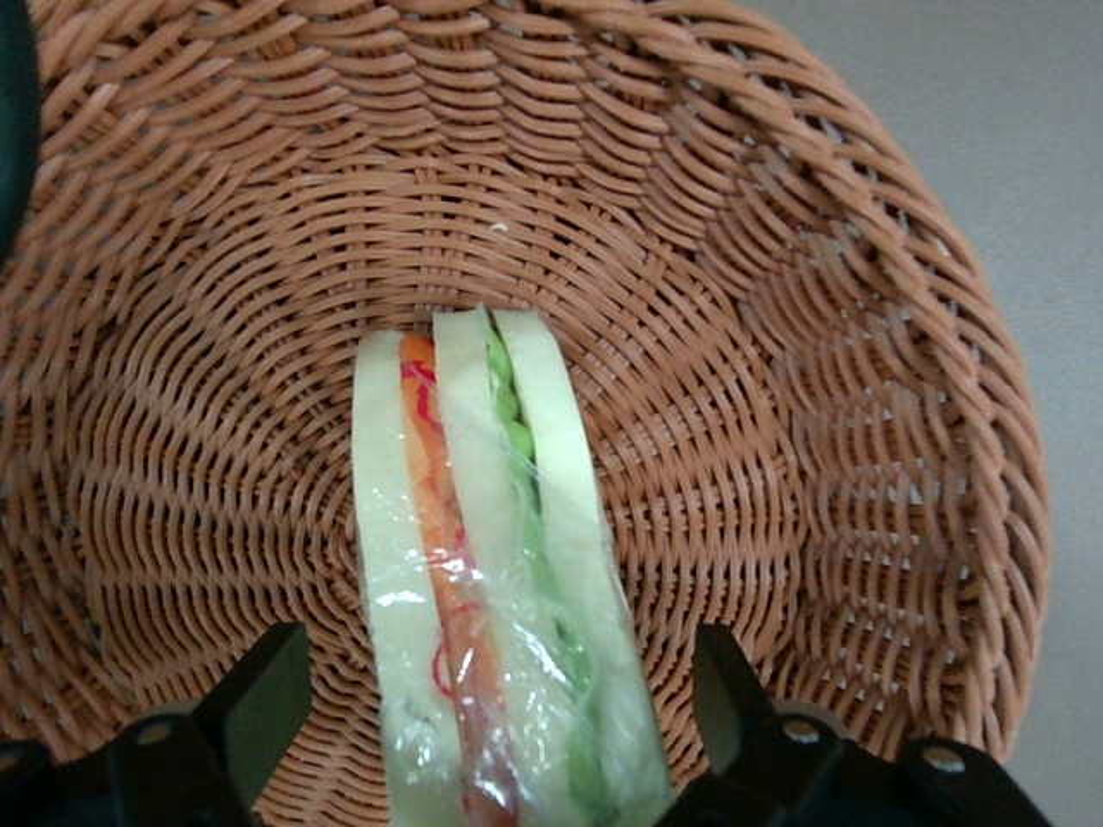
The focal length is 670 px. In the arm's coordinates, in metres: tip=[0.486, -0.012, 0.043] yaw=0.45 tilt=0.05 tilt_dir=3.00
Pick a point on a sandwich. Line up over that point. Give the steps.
Sandwich: pixel (500, 586)
Where the gripper would land: (506, 636)
Gap right in the image: about 0.003 m
Gap up in the image: about 0.026 m
Image right, in the arm's axes = (cos(yaw), sin(yaw)) = (cos(0.45), sin(0.45)) = (0.900, 0.435)
Image up, in the arm's axes = (-sin(yaw), cos(yaw)) = (-0.435, 0.900)
Move = gap right * image right + gap up * image up = 0.003 * (0.900, 0.435) + 0.026 * (-0.435, 0.900) = (-0.009, 0.025) m
New position = tip + move = (0.486, -0.012) + (-0.009, 0.025) = (0.477, 0.013) m
Distance to move = sqrt((-0.009)^2 + 0.025^2) = 0.027 m
Lined up before the move (within 0.02 m)? 0.027 >= 0.02, so no
